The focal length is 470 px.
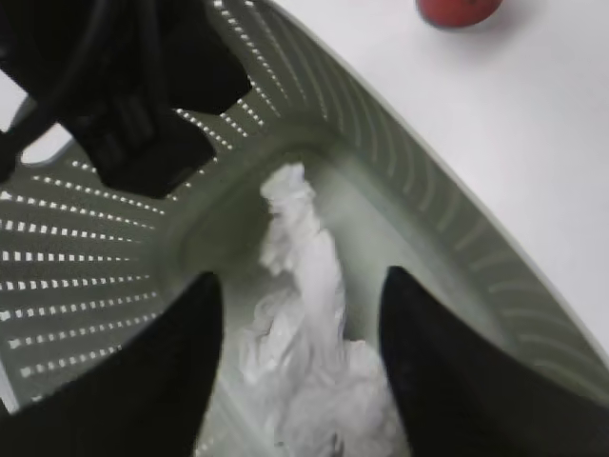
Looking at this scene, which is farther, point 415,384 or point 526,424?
point 415,384

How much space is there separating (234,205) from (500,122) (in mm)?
155

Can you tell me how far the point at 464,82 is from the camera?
262 millimetres

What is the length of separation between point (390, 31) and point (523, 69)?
0.08 meters

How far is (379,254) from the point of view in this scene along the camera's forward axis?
0.25m

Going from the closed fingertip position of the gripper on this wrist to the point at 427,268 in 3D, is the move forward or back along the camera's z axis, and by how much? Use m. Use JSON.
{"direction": "forward", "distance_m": 0.121}

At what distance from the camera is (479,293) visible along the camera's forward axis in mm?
233

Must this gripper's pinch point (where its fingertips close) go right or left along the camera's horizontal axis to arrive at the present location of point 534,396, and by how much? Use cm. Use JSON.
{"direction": "right", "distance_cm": 3.4}

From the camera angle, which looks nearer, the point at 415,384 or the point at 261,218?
the point at 415,384

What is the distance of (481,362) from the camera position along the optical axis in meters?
0.08

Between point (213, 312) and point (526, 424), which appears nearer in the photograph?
point (526, 424)

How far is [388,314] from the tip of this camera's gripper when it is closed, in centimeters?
2.3

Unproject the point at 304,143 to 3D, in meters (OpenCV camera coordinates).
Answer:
(-0.002, -0.040, 0.272)

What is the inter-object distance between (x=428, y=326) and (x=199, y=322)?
4.8 cm

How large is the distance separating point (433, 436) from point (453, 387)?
17 millimetres

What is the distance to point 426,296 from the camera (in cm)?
10.3

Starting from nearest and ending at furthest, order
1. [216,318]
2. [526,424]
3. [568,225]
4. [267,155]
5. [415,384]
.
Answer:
[526,424]
[415,384]
[216,318]
[568,225]
[267,155]

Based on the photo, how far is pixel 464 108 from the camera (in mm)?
259

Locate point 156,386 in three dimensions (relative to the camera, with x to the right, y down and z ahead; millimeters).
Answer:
(-23, 27, 73)

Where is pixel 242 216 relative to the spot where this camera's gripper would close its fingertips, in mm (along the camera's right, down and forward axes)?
(-36, -22, 150)

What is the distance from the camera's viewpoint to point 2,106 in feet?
1.19

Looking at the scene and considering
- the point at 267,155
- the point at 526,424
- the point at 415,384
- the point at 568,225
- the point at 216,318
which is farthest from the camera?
the point at 267,155

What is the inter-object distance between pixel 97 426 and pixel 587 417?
0.06 metres

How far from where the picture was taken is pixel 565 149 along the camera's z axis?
0.793 ft

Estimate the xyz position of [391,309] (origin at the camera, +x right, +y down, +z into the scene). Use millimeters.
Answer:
(20, 23, 109)

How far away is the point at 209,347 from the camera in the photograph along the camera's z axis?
11.0 centimetres

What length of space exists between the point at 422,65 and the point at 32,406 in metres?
0.25
